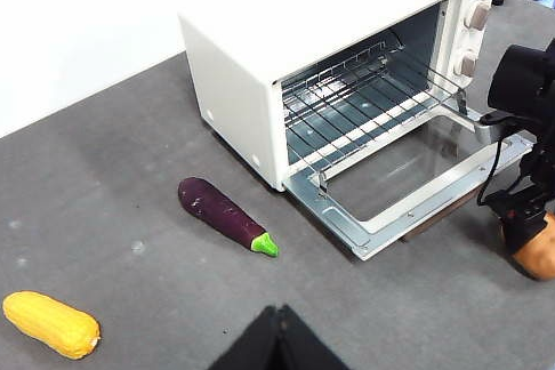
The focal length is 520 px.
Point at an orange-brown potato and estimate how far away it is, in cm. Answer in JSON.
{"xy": [548, 256], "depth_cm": 55.6}
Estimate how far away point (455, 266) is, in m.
0.611
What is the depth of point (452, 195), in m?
0.619
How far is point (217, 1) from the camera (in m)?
0.639
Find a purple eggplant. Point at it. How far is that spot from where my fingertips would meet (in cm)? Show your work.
Where the fingertips would meet: pixel (281, 342), depth ≈ 12.3 cm
Purple eggplant: pixel (201, 199), depth ≈ 66.1 cm
Forward = object depth - fingertip depth = 66.1 - 12.3 = 53.8 cm
Right of the fingertips ≈ -9.7 cm
Down from the fingertips ≈ -5.3 cm
Distance = sqrt(forward^2 + right^2 + down^2) = sqrt(53.8^2 + (-9.7)^2 + (-5.3)^2) = 54.9 cm
